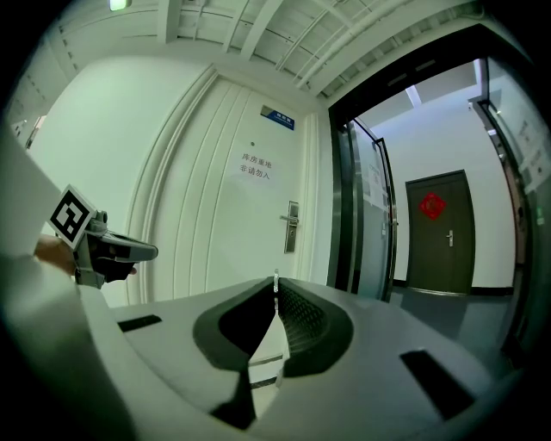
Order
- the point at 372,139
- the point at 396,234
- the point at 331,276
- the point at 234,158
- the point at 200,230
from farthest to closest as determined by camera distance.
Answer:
the point at 372,139
the point at 396,234
the point at 331,276
the point at 234,158
the point at 200,230

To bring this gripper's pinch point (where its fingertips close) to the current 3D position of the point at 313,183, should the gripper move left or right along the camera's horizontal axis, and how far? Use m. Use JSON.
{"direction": "right", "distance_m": 0.274}

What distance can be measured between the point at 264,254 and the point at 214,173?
20.93 inches

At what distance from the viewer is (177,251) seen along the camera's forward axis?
52.7 centimetres

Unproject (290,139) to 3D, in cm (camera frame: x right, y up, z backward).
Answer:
(10.7, 58.8, -90.8)

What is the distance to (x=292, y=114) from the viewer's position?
0.95 m

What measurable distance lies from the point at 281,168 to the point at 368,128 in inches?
57.49

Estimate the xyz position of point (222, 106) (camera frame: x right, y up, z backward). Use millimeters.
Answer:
(-363, 745, -683)

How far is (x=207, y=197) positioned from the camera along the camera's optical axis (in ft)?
2.04

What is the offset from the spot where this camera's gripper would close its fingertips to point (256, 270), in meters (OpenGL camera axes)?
(-0.104, -0.254, -0.595)

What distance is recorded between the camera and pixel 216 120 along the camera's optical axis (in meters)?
0.66

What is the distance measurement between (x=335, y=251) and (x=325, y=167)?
672 millimetres

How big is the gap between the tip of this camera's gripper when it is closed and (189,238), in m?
0.62

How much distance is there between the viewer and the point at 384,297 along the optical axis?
105.4 centimetres

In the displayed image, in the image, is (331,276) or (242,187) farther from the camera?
(331,276)

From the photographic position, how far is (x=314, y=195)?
884mm

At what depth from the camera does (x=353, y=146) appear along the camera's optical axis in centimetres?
96.6

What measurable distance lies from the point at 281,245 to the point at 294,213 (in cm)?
22.4

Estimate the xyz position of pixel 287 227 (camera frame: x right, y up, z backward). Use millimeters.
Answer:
(67, -70, -819)

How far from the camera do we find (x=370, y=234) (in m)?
0.94

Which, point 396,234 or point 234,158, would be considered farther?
point 396,234

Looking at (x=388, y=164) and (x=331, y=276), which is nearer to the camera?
(x=331, y=276)

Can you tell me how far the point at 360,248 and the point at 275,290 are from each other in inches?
38.37

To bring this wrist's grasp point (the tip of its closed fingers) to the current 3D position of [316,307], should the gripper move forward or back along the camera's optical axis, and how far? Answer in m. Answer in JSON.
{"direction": "back", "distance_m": 0.044}

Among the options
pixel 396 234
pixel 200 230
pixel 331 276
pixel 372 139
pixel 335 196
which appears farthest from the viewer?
pixel 372 139

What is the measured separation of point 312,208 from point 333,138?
80.3 centimetres

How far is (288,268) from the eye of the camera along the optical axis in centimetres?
79.8
